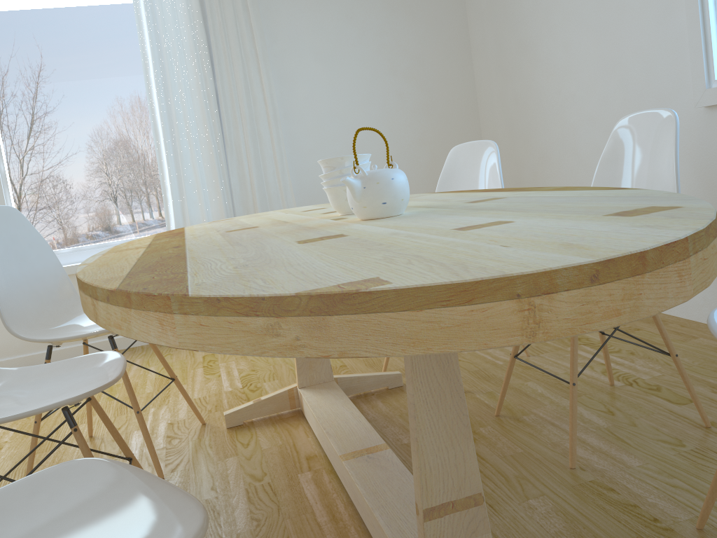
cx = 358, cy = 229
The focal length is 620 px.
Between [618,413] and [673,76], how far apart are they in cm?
147

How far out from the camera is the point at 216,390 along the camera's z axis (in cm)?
266

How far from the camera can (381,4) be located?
4.01 meters

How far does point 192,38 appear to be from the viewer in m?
3.61

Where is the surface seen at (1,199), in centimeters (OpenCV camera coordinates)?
(-203, -17, 353)

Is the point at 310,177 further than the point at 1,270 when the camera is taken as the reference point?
Yes

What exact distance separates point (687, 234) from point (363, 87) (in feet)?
11.5

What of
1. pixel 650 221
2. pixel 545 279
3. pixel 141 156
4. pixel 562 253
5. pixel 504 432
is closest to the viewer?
pixel 545 279

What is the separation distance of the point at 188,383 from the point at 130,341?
1.05 metres

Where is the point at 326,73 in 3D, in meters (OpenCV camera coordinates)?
(-0.20, -0.99, 3.94)

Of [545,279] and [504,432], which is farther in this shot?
[504,432]

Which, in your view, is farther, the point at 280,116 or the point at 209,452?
the point at 280,116

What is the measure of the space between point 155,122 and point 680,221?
3375mm

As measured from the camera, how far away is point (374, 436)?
1.75m

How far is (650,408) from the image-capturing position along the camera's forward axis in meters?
1.89

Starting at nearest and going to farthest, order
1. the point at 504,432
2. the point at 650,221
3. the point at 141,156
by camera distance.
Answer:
1. the point at 650,221
2. the point at 504,432
3. the point at 141,156

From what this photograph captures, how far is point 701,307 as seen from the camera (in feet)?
8.62

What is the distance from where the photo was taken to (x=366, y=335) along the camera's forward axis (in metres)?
0.60

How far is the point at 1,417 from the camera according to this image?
1181 millimetres

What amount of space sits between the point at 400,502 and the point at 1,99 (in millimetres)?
3310

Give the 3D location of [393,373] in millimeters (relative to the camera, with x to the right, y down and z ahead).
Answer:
(137, 552, 2392)

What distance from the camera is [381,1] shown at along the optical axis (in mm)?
4011

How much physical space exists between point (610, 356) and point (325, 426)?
1202 mm
